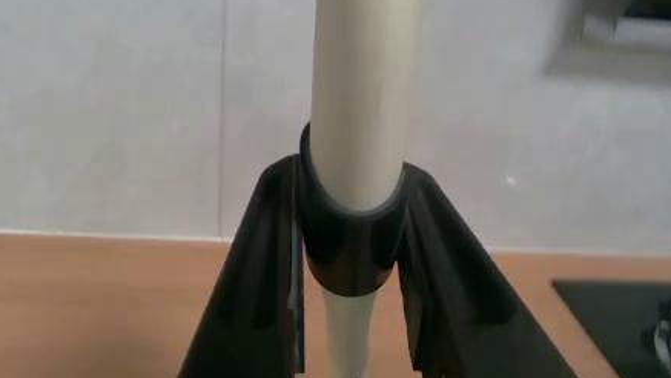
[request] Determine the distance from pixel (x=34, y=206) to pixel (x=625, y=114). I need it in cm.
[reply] 92.5
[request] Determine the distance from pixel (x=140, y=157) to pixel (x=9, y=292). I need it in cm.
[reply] 24.6
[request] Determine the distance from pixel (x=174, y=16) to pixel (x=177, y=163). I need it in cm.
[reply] 21.4
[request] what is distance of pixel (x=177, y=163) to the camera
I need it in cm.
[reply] 73.3
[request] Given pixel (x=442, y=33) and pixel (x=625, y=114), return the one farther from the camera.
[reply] pixel (x=625, y=114)
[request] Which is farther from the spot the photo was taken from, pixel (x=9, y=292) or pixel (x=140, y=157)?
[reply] pixel (x=140, y=157)
